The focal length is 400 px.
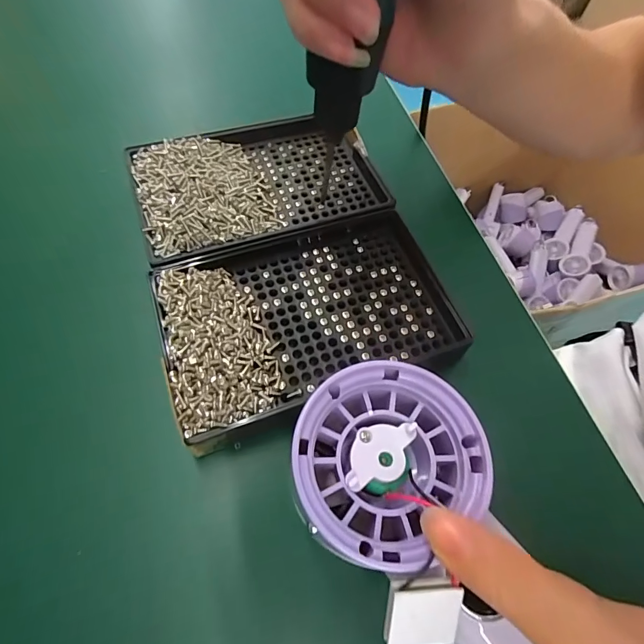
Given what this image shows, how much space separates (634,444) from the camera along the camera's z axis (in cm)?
27.0

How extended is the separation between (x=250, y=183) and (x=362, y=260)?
8.1 centimetres

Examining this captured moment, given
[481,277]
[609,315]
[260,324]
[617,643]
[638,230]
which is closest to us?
[617,643]

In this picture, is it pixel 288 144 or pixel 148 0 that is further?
pixel 148 0

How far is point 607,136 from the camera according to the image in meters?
0.279

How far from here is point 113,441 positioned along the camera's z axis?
0.783m

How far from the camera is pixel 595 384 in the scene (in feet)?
1.004

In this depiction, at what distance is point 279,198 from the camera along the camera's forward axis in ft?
0.768

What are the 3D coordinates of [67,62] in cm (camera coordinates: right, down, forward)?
(-52.3, -53.2, 82.4)

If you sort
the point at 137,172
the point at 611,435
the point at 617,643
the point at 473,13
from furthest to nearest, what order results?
the point at 611,435
the point at 137,172
the point at 473,13
the point at 617,643

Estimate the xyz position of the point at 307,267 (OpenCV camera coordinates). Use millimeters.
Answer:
(-7, -28, 212)

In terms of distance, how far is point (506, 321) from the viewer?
23.0 centimetres

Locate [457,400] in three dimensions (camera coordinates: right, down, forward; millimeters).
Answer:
(46, 27, 137)

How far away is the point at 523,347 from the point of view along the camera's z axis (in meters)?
0.226

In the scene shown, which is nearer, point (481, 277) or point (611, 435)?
point (481, 277)

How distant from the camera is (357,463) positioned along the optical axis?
134mm

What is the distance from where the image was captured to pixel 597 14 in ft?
4.811

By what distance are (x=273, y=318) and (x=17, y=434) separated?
30.58 inches

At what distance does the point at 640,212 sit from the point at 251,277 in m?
1.077

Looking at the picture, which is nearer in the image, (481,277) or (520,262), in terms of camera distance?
(481,277)

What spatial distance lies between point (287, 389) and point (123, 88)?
3.572 feet

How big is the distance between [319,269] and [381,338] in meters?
0.050

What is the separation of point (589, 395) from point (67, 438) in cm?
84.0
